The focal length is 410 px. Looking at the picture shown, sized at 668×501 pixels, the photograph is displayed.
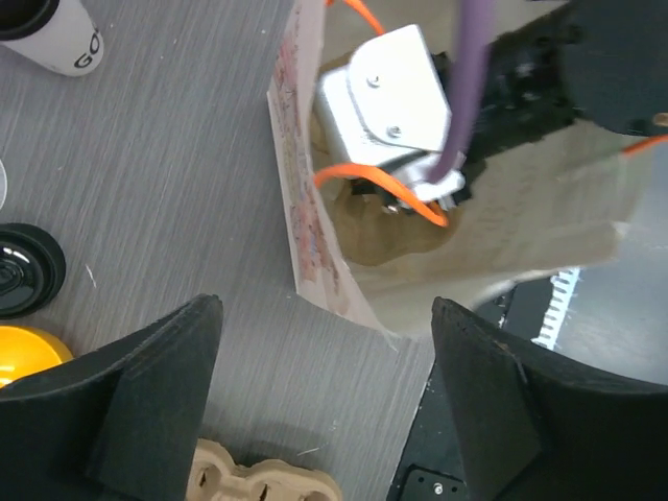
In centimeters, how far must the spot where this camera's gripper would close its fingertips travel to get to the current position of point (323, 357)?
30.6

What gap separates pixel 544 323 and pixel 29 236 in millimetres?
538

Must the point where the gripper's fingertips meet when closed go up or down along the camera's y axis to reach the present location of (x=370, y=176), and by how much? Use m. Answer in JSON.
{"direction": "up", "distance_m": 0.047}

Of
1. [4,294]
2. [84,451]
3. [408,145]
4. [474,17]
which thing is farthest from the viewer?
[4,294]

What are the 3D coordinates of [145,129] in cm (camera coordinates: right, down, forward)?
(-19.4, -12.6, 41.8)

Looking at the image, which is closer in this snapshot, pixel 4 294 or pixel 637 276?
pixel 4 294

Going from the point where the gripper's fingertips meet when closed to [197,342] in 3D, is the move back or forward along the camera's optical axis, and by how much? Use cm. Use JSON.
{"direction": "back", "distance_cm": 2.4}

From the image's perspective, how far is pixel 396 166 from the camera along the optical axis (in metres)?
0.162

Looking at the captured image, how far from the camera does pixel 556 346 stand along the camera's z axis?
464 millimetres

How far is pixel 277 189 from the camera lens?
43.2cm

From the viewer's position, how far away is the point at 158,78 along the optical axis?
41.7 centimetres

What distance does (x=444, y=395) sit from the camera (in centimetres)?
45.3

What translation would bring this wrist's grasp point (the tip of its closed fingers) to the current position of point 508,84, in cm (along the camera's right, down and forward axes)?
(8.7, -10.0, 4.7)

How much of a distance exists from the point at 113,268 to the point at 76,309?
0.182 feet

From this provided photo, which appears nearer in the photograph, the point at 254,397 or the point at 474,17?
the point at 474,17

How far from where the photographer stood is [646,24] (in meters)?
0.123

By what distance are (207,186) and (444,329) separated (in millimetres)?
348

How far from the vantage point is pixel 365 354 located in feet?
1.460

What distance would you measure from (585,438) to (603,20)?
0.126 m

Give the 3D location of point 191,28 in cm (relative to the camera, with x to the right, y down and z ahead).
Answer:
(-14.8, -23.2, 41.9)

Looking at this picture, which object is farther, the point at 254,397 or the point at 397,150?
the point at 254,397

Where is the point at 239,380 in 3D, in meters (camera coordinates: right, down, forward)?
(-0.101, 0.135, 0.433)

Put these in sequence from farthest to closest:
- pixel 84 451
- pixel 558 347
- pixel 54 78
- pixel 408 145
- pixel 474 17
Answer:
pixel 558 347, pixel 54 78, pixel 408 145, pixel 474 17, pixel 84 451

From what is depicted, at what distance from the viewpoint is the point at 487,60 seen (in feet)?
0.670

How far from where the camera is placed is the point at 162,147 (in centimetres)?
42.0

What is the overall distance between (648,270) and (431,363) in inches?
10.98

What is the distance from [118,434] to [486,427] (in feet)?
0.271
